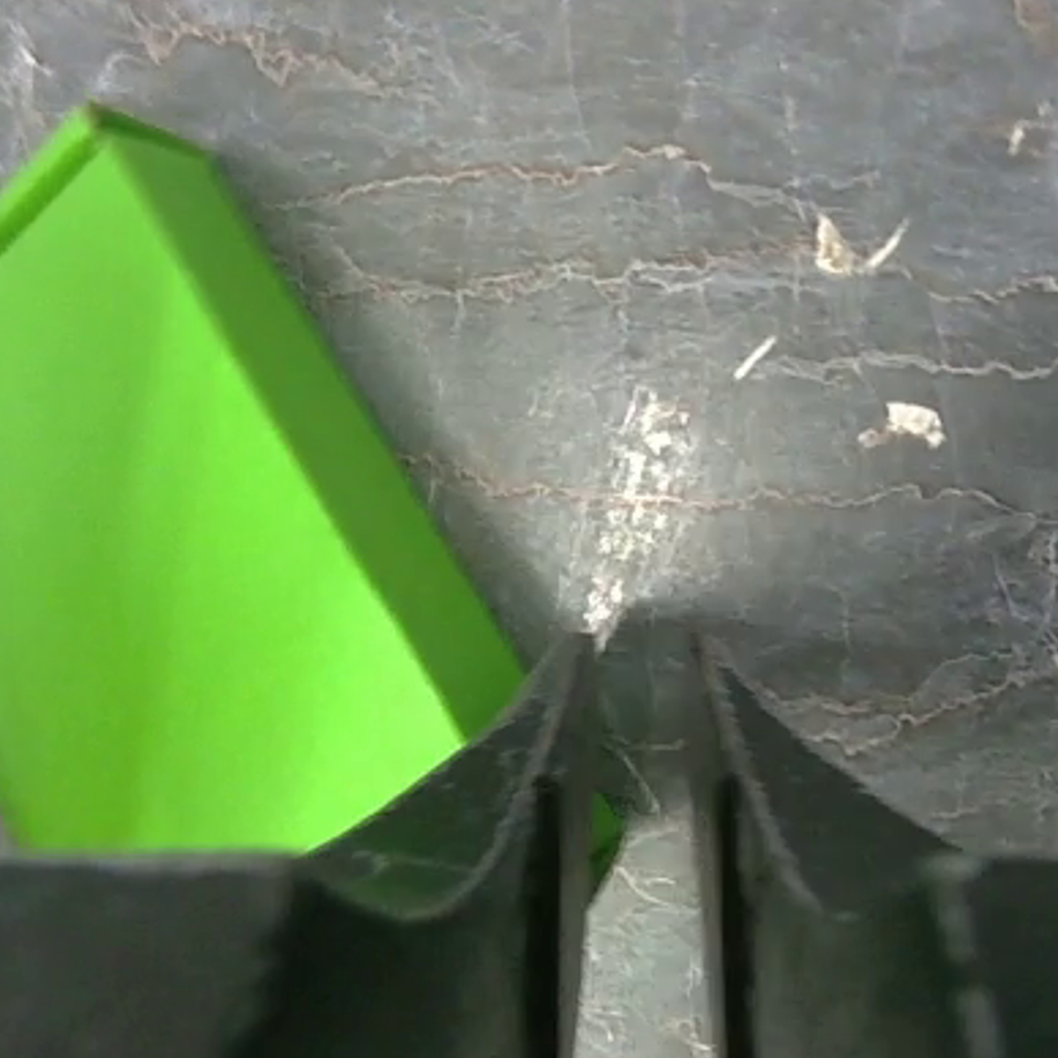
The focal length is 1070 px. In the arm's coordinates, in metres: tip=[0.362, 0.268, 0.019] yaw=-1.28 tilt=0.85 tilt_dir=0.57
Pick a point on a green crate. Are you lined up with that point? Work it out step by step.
Green crate: at (186, 614)
Going straight down, the gripper lands at: (651, 654)
Gap right in the image ≈ -0.063 m
Gap up in the image ≈ 0.007 m
Image right, in the arm's axes = (cos(yaw), sin(yaw)) = (cos(-1.28), sin(-1.28)) = (0.287, -0.958)
Image up, in the arm's axes = (-sin(yaw), cos(yaw)) = (0.958, 0.287)
Move = gap right × image right + gap up × image up = -0.063 × (0.287, -0.958) + 0.007 × (0.958, 0.287) = (-0.011, 0.062) m
Goal = tip + move = (0.362, 0.268) + (-0.011, 0.062) = (0.351, 0.330) m
Length of the move = √((-0.011)² + 0.062²) = 0.063 m
Lined up (within 0.02 m)? 0.063 ≥ 0.02, so no
